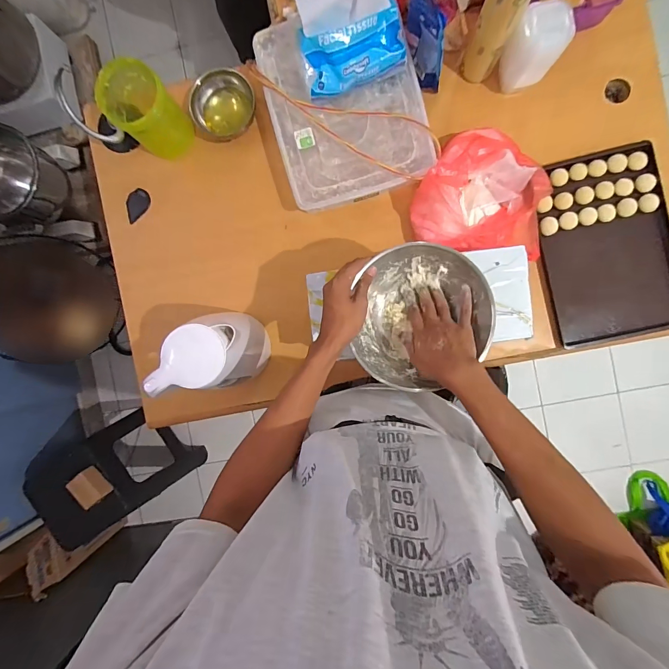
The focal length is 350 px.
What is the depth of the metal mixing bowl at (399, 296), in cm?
55.9
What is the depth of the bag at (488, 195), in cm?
66.4
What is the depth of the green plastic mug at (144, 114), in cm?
68.8
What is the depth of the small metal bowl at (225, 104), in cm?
70.6
